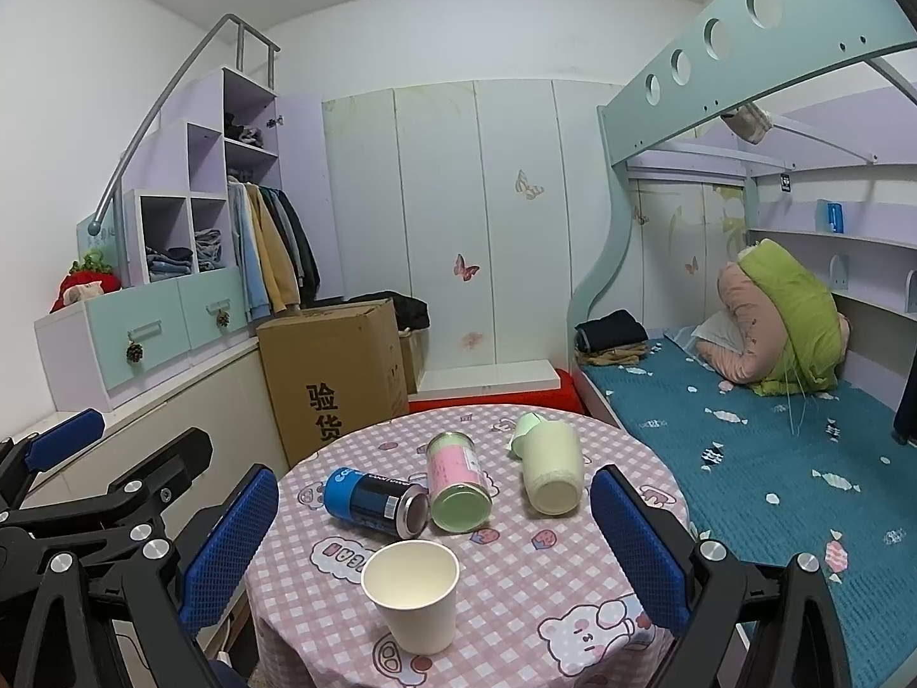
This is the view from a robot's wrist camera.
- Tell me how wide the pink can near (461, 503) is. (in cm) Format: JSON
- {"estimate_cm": 6.4}
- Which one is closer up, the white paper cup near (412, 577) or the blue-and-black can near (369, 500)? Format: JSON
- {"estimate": "white paper cup"}
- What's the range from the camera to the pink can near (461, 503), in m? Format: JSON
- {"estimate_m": 0.403}
